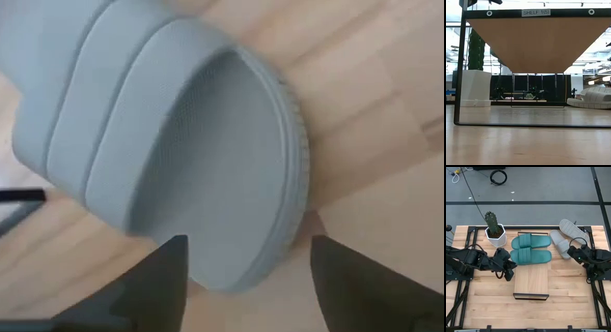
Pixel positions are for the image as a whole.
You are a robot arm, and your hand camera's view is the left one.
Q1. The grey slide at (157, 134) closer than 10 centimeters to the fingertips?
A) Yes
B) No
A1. A)

